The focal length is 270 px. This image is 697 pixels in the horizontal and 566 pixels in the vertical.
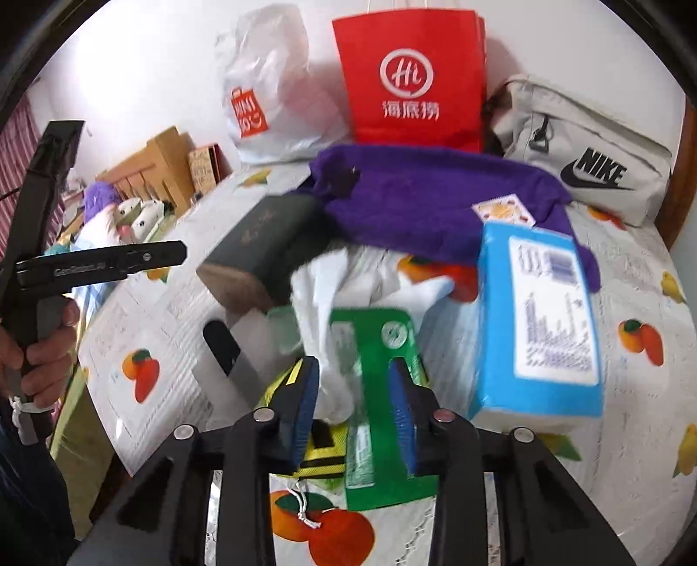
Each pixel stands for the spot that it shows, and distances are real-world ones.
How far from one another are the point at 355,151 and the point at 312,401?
1.334ft

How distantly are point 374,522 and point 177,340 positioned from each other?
0.830 feet

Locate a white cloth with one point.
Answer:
(344, 296)

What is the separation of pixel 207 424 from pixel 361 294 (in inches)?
6.62

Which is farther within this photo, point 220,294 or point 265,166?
point 265,166

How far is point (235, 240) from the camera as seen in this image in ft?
0.74

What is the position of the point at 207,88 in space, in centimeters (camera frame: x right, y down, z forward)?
(-44.1, -62.3, 53.0)

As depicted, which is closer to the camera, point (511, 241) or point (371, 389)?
point (371, 389)

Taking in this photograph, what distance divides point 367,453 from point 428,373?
87mm

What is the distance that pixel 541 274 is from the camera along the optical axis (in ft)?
0.51

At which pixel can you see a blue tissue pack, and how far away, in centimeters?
(540, 322), 13.5 centimeters

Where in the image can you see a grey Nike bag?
(588, 148)

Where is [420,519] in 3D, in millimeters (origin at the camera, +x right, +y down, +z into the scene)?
(42, 143, 124)

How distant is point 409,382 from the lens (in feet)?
0.31

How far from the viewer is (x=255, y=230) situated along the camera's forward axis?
0.751 ft

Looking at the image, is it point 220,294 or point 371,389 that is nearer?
point 371,389

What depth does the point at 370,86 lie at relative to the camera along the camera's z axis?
0.34 metres

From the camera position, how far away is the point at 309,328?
0.14m

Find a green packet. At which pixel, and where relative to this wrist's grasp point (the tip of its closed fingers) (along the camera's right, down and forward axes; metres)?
(375, 348), offset (0.011, -0.006, 0.024)

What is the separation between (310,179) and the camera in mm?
344

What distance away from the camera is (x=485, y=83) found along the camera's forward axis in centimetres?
28.9
